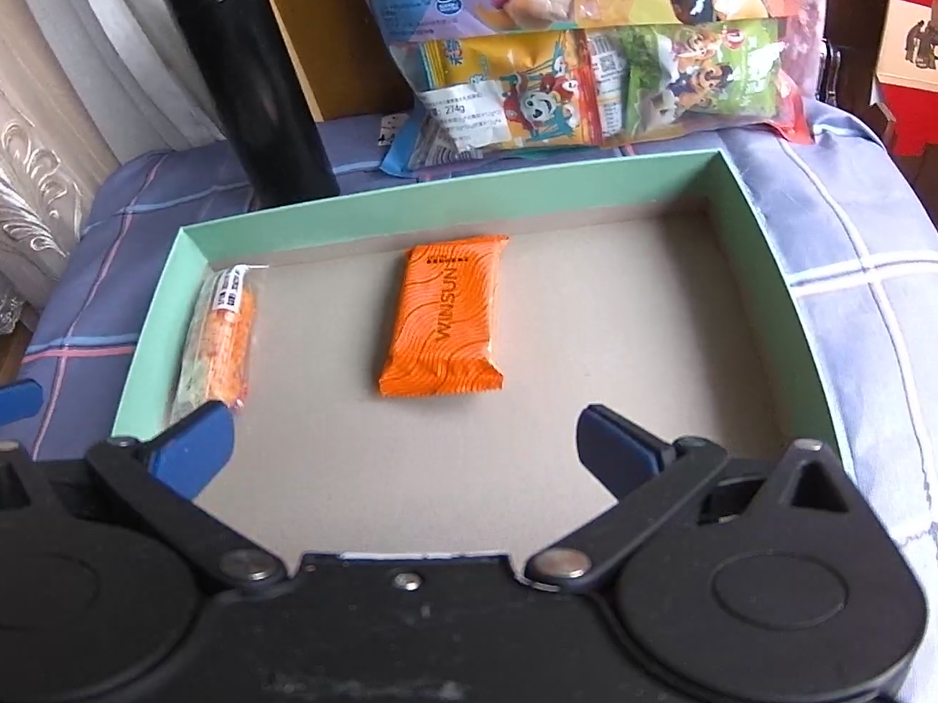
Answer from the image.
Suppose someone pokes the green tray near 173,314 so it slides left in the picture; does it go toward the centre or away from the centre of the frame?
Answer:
away from the centre
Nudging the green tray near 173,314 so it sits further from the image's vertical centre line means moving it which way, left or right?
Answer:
left
